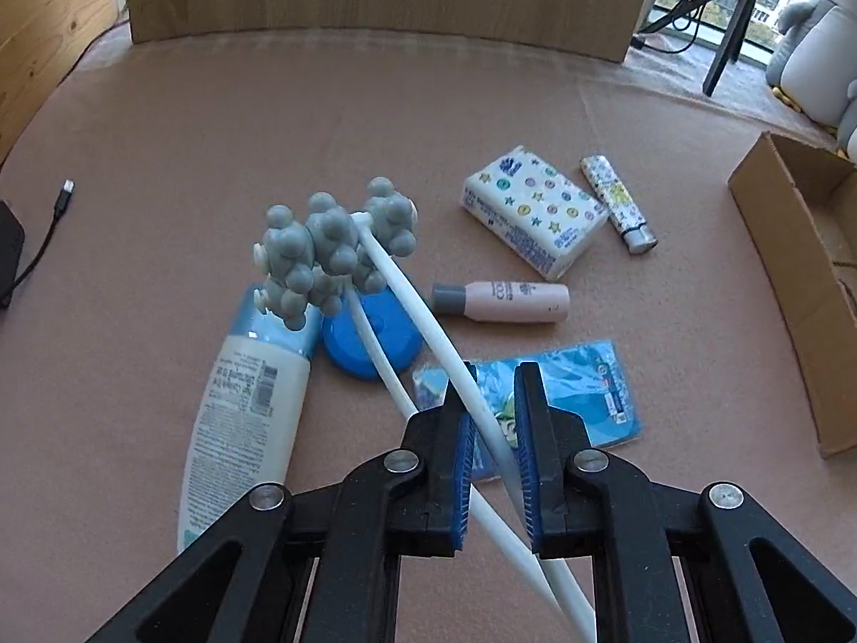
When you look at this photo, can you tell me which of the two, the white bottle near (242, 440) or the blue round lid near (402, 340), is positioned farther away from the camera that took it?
the blue round lid
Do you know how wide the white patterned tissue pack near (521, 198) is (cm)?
7.5 cm
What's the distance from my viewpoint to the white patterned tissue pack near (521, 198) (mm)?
250 mm
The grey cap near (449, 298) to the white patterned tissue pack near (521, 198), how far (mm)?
72 mm
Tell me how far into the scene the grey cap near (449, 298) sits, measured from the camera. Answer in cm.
22.2 cm
